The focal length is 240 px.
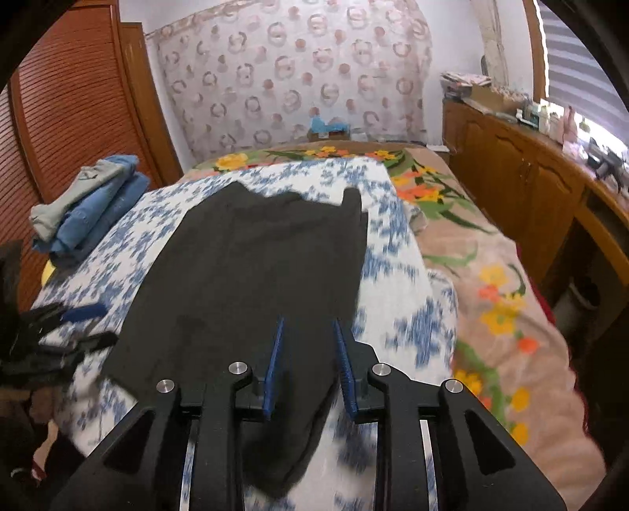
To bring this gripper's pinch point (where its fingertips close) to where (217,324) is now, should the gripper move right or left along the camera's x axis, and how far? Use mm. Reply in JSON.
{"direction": "left", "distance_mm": 69}

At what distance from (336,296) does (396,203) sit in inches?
6.02

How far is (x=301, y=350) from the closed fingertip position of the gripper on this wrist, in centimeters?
2.3

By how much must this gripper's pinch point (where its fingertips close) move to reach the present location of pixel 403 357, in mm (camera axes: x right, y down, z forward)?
(61, 27, 12)

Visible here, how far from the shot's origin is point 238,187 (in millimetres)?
323

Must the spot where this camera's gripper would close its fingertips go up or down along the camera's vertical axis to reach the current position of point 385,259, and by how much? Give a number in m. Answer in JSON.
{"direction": "up", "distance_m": 0.038}

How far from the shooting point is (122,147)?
0.874 meters

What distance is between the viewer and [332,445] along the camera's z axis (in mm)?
108

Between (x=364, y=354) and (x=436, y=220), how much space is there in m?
0.690

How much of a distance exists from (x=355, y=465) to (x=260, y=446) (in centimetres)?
5.4

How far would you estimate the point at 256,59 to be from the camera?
1410 millimetres

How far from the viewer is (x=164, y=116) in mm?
1711

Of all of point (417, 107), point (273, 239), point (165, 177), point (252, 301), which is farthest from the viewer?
point (417, 107)

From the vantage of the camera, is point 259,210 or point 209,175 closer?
point 259,210

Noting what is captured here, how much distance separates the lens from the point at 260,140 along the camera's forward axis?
193.6 centimetres

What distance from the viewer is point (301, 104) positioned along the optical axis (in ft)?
5.552

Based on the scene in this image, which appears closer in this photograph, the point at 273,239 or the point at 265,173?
the point at 273,239

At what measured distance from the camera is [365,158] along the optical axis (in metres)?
0.373

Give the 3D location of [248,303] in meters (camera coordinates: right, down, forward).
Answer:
(-0.046, 0.033, 0.181)

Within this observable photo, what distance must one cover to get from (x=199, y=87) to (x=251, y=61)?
1.692ft

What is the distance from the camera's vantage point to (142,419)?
46 millimetres

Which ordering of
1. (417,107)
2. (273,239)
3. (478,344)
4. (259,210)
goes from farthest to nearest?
(417,107) > (478,344) > (259,210) > (273,239)

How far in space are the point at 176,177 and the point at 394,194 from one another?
2291 mm

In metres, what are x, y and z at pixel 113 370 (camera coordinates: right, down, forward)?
(-0.167, 0.094, 0.141)

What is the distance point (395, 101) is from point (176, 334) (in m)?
2.081

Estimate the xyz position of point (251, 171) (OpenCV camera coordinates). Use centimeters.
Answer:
(-9.9, -15.5, 39.6)

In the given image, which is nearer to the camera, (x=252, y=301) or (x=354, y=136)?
(x=252, y=301)
